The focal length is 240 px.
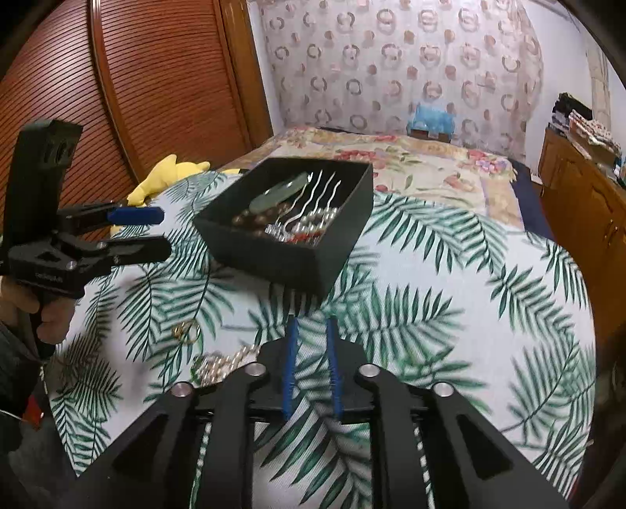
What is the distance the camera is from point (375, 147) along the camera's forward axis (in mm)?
1105

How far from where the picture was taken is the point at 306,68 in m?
1.57

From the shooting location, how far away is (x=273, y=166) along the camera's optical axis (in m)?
0.27

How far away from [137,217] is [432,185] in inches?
36.06

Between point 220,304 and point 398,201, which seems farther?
point 398,201

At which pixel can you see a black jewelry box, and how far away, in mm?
(274, 255), 170 mm

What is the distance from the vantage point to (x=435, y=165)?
91.2 centimetres

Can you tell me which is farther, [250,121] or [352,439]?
[250,121]

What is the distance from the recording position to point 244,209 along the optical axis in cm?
25.2

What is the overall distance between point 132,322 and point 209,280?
104 millimetres

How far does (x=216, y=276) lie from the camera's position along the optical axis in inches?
8.79

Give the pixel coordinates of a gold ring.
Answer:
(187,331)

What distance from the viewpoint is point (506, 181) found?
2.567ft

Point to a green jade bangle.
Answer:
(280, 194)

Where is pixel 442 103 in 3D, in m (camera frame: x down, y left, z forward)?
(-1.230, -1.000, 1.341)

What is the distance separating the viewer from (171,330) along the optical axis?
18.6cm

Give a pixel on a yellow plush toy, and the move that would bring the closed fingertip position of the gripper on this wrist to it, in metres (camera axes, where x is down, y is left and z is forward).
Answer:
(164, 180), offset (-0.296, 0.458, 0.487)

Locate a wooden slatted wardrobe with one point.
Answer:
(117,98)

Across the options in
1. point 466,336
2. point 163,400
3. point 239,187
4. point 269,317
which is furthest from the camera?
point 239,187

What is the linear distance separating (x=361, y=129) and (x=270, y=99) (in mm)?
939

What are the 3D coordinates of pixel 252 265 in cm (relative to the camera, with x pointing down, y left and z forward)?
(0.1, 5.1, 20.0)

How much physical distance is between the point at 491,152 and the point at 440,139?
0.49 metres

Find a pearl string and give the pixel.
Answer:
[223, 362]
